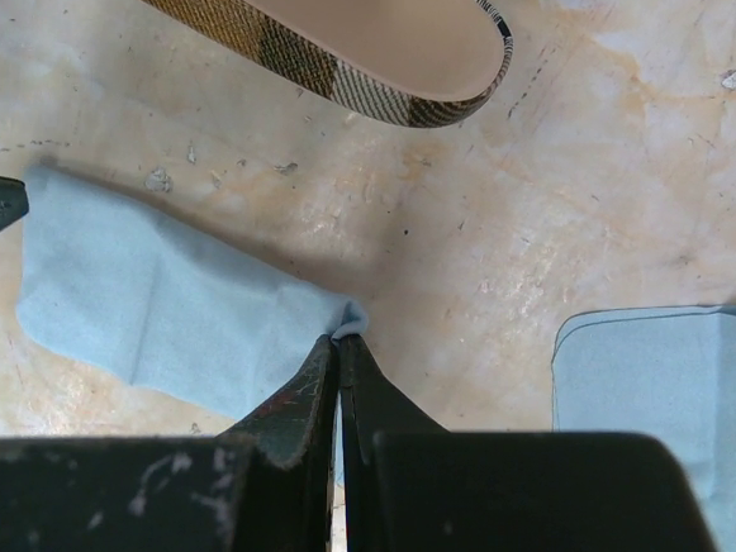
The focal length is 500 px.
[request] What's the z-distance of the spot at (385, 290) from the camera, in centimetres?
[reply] approximately 16.0 cm
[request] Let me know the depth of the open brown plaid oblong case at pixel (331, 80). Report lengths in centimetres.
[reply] approximately 9.5 cm
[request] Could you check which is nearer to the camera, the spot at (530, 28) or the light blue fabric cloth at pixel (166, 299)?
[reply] the spot at (530, 28)
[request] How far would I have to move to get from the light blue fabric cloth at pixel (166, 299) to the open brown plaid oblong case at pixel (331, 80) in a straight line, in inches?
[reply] approximately 4.1 in
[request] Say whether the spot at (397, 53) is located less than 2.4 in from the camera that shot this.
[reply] no
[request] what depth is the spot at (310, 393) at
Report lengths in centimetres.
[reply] approximately 9.6 cm
